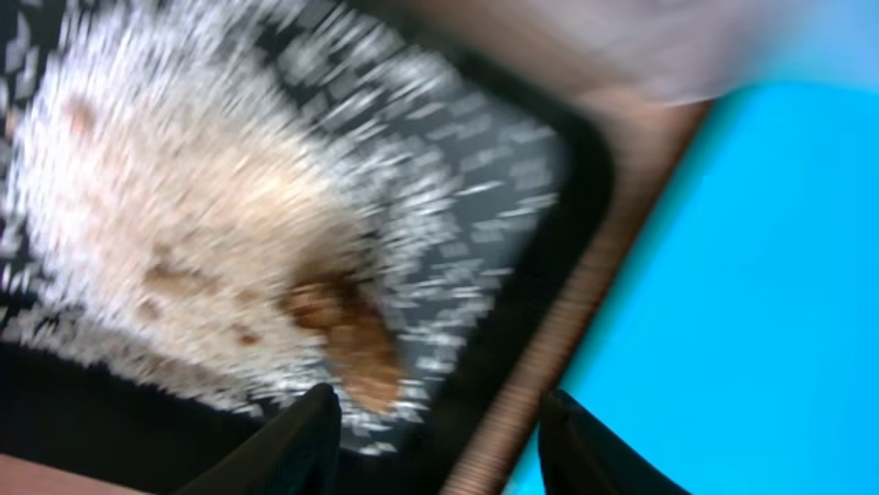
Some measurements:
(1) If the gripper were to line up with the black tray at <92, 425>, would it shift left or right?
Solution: left
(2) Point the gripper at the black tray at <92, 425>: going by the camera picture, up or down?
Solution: down
